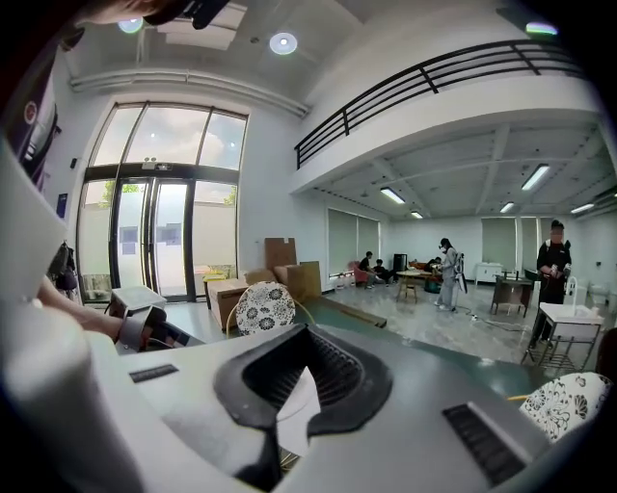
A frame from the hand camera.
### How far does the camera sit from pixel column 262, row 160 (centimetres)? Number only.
276.3

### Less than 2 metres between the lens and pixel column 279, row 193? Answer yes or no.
No

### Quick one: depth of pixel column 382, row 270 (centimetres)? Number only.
454.3

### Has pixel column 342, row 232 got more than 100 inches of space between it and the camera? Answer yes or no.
Yes

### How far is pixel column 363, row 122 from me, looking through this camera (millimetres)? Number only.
1765

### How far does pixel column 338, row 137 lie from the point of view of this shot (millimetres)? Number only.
2164

